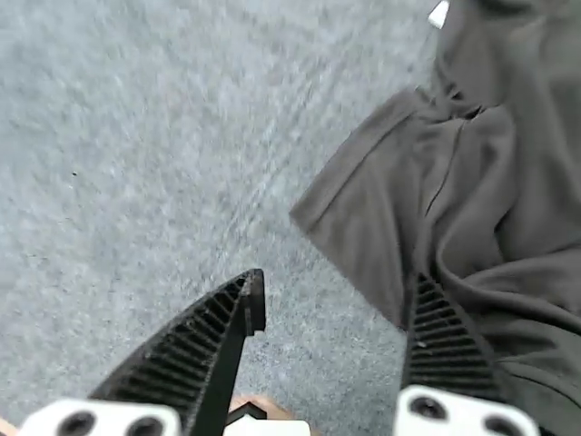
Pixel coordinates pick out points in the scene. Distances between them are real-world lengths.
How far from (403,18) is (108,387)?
25.5 centimetres

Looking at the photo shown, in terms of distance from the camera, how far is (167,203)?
0.260 meters

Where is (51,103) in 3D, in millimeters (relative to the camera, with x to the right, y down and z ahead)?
(-146, -71, 265)

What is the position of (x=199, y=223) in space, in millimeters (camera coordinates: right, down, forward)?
(-50, 6, 258)

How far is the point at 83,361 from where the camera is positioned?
26.2cm

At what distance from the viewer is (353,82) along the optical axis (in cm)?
25.4

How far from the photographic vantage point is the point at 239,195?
25.7cm

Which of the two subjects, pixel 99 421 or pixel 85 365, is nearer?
pixel 99 421

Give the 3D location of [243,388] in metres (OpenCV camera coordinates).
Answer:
(-0.022, 0.107, 0.255)

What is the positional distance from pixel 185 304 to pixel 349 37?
0.193m

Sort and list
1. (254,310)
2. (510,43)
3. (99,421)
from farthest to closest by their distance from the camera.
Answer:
(510,43), (254,310), (99,421)

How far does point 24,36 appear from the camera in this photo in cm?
26.6

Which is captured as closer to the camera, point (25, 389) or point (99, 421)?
point (99, 421)

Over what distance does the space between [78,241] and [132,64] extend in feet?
0.384

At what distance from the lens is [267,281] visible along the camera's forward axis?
0.838 feet

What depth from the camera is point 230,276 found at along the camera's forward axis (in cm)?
25.6

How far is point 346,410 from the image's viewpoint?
251 millimetres

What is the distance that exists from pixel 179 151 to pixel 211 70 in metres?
0.055

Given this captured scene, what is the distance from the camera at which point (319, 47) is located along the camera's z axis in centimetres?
25.6

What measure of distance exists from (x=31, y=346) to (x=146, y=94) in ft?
0.576

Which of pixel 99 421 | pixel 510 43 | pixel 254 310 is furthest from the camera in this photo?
pixel 510 43

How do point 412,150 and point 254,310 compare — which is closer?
point 254,310

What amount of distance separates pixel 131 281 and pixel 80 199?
6.1 cm
